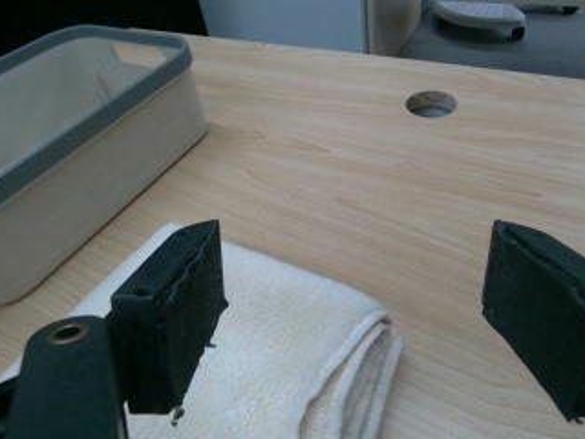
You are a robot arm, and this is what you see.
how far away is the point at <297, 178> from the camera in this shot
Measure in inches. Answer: 13.3
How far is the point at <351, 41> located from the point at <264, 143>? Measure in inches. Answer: 49.2
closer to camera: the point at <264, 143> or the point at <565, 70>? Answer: point at <264, 143>
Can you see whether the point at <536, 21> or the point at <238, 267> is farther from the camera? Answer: point at <536, 21>
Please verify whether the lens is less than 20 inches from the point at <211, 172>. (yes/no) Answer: yes
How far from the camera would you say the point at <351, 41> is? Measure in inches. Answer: 57.4
